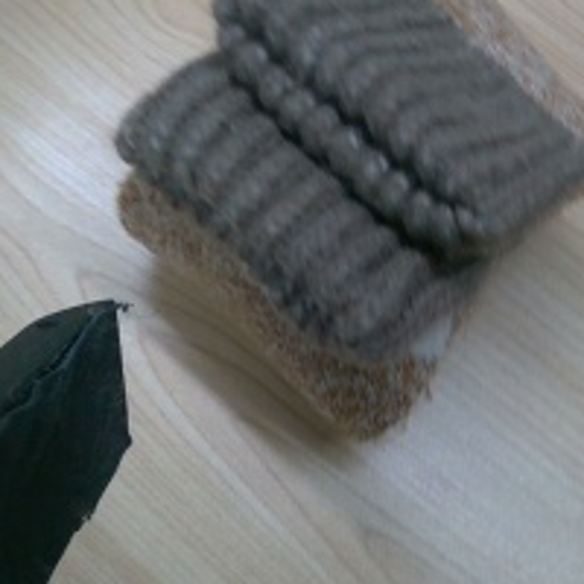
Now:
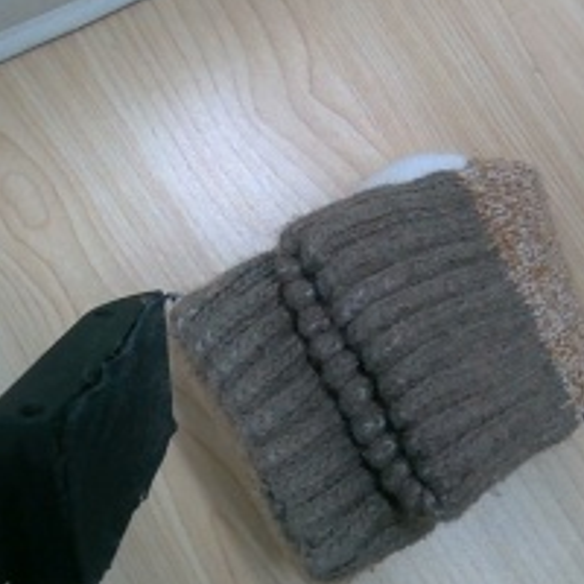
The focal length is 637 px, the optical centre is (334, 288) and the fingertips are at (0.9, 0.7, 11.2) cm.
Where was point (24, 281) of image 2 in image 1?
out of view
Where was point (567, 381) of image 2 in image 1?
[568, 124]
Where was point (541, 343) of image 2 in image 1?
[529, 97]
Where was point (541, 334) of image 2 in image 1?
[525, 89]
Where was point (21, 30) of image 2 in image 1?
out of view
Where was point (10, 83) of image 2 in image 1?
out of view
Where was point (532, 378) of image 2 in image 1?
[532, 121]
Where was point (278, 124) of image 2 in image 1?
[189, 24]
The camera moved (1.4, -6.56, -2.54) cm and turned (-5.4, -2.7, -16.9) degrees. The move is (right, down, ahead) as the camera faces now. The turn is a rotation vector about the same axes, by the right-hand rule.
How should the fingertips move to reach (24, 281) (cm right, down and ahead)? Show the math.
Match in image 1: out of view, so can't triangulate
Depth: about 22.7 cm
Right of the camera = (x - centre x) * depth / focal length = (24 - 334) * 22.7 / 637 = -11.0 cm
Down from the camera = (y - centre y) * depth / focal length = (281 - 288) * 22.7 / 637 = -0.2 cm
From the fingertips = (right, down, depth) - fingertips = (-11.0, -0.2, 22.7) - (0.9, 0.7, 11.2) = (-11.9, -0.9, 11.5) cm
Would the fingertips close on that exact spot? no
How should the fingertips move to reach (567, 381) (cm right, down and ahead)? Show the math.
Match in image 1: (568, 124)
Lens distortion: small
With the camera's turn undone = (568, 124) rotated by (5.4, 2.7, 16.9) degrees = (657, 139)
Shift in y = 139 - 381 = -242 px
Pixels from centre = 139 - 288 = -149 px
Depth = (focal length * move down - pixels from centre * move ahead) / shift = (637 * (-6.56) - (-149) * (-2.54)) / (-242) = (-4178.72 - 378.46) / (-242) = -4557.18 / (-242) = 18.8 cm
Right of the camera = (x - centre x) * depth / focal length = (567 - 334) * 18.8 / 637 = 6.9 cm
Down from the camera = (y - centre y) * depth / focal length = (381 - 288) * 18.8 / 637 = 2.7 cm
From the fingertips = (right, down, depth) - fingertips = (6.9, 2.7, 18.8) - (0.9, 0.7, 11.2) = (6.0, 2.0, 7.6) cm
Would the fingertips close on that exact spot? no
